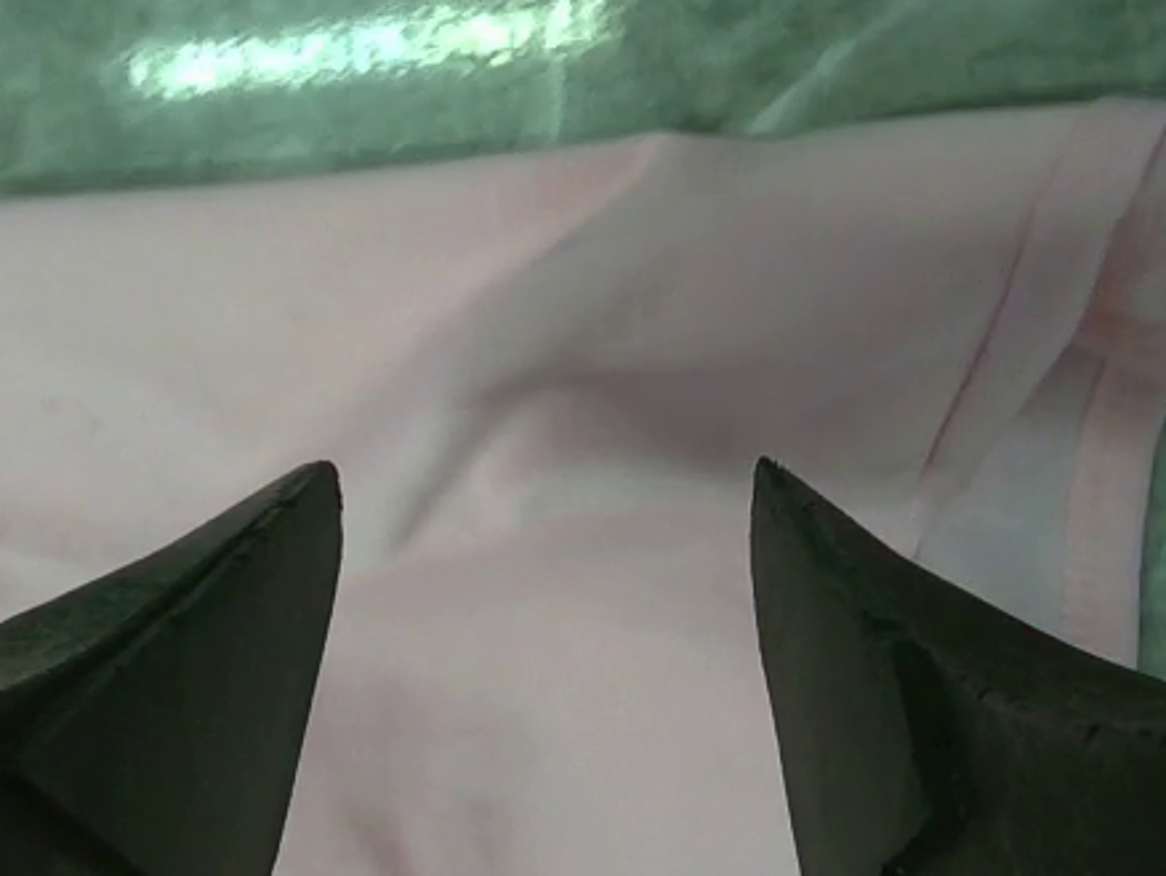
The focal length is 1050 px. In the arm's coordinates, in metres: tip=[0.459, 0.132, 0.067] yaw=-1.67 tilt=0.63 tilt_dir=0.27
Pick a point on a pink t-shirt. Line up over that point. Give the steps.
Pink t-shirt: pixel (584, 315)
Where the gripper would land: (619, 387)
Gap right in the picture ~ -0.007 m
Gap up in the picture ~ 0.013 m
Picture right, in the arm's axes = (cos(yaw), sin(yaw)) = (cos(-1.67), sin(-1.67)) = (-0.099, -0.995)
Picture up, in the arm's axes = (-sin(yaw), cos(yaw)) = (0.995, -0.099)
Move = gap right * picture right + gap up * picture up = -0.007 * (-0.099, -0.995) + 0.013 * (0.995, -0.099) = (0.014, 0.006) m
Goal = tip + move = (0.459, 0.132) + (0.014, 0.006) = (0.473, 0.138) m
Distance to move = sqrt(0.014**2 + 0.006**2) = 0.015 m
Lined up already (within 0.02 m)? 0.015 < 0.02, so yes
